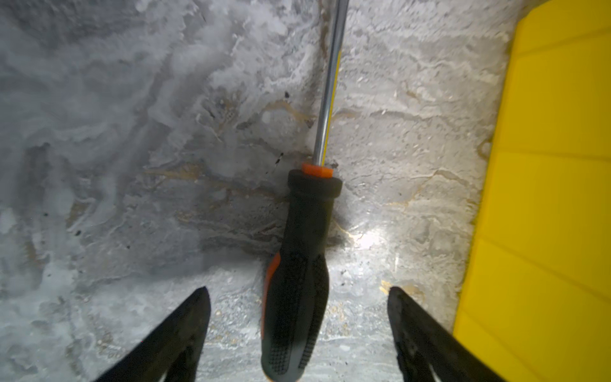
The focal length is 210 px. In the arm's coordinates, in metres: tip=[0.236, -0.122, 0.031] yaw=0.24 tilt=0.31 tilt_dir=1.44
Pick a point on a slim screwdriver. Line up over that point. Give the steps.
Slim screwdriver: at (296, 292)
Going straight down, the gripper lands at: (300, 306)
Gap right in the picture ≈ -0.002 m
Gap up in the picture ≈ 0.009 m
Picture right, in the arm's axes = (cos(yaw), sin(yaw)) = (cos(0.24), sin(0.24)) = (0.971, 0.238)
Picture up, in the arm's axes = (-sin(yaw), cos(yaw)) = (-0.238, 0.971)
Move = gap right × picture right + gap up × picture up = -0.002 × (0.971, 0.238) + 0.009 × (-0.238, 0.971) = (-0.004, 0.008) m
Target = tip + move = (0.236, -0.122) + (-0.004, 0.008) = (0.232, -0.114) m
Distance to move = √((-0.004)² + 0.008²) = 0.009 m
Already lined up (within 0.02 m)? 0.009 < 0.02, so yes
